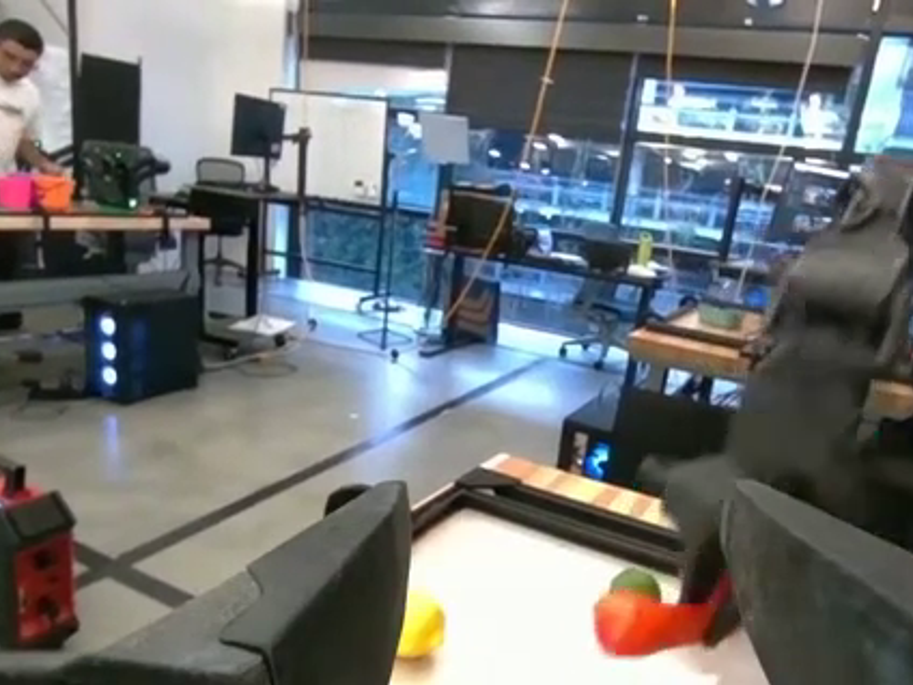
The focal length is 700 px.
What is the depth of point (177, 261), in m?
3.758
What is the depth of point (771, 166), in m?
4.351
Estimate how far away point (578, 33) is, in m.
4.577
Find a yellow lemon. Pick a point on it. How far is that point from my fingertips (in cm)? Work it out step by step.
Where the fingertips would meet: at (566, 516), depth ≈ 11.0 cm
Yellow lemon: at (425, 621), depth ≈ 52.7 cm
Ahead = object depth − fingertip depth = 52.7 − 11.0 = 41.7 cm
Right of the fingertips ≈ -6.8 cm
Down from the fingertips ≈ 15.3 cm
Distance = √(ahead² + right² + down²) = √(41.7² + (-6.8)² + 15.3²) = 44.9 cm
